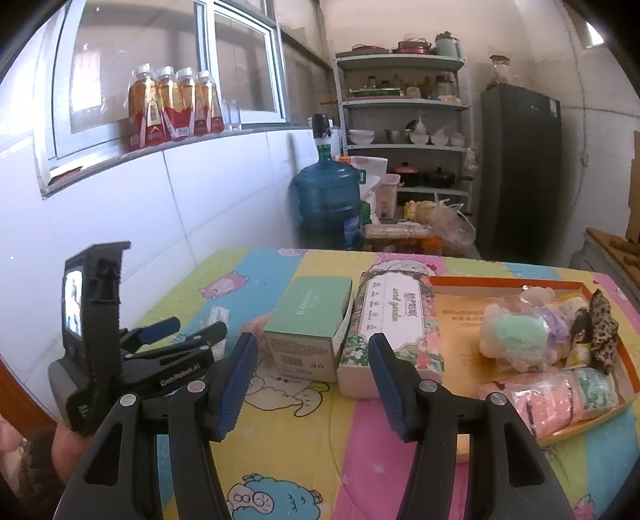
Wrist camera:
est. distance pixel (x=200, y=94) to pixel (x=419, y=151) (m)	1.838
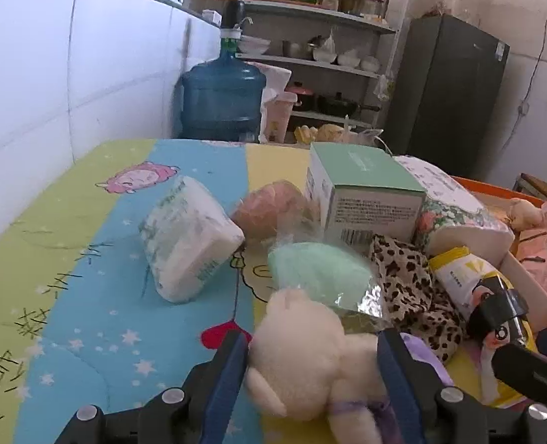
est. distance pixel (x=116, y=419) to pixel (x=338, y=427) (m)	0.078
